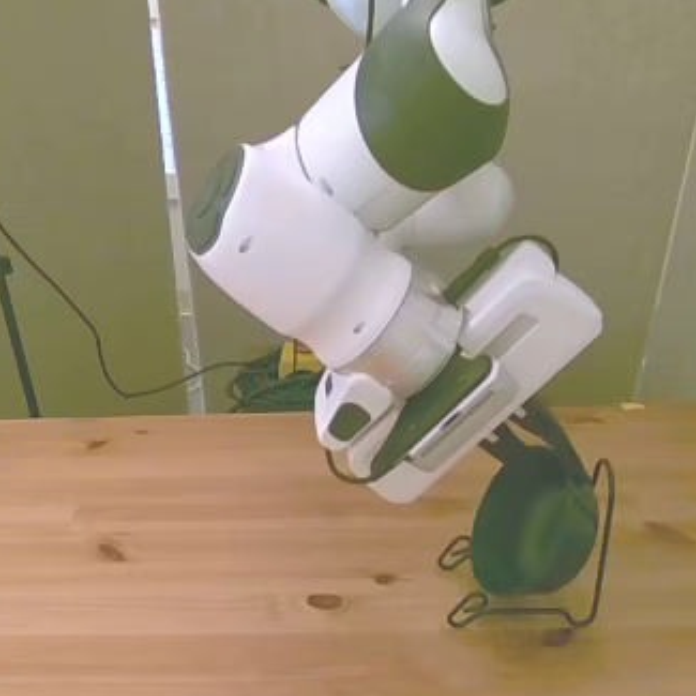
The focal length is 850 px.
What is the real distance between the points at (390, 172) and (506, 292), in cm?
10.4
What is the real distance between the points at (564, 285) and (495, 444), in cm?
12.7
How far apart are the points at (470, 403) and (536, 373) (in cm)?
4.8
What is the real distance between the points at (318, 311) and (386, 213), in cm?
8.6
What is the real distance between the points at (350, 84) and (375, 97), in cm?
3.0
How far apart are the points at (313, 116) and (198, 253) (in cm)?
11.9
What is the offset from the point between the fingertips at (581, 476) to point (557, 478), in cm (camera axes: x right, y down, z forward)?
-2.2, 0.2, -1.2
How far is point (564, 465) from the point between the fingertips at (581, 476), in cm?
2.8
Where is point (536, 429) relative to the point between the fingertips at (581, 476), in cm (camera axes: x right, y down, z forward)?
-4.6, -3.4, -3.9
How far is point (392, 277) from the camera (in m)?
0.52
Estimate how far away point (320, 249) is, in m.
0.50
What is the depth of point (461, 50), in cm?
47.2
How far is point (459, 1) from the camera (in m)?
0.51
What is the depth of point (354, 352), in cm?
53.1
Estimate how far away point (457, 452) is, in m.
0.61
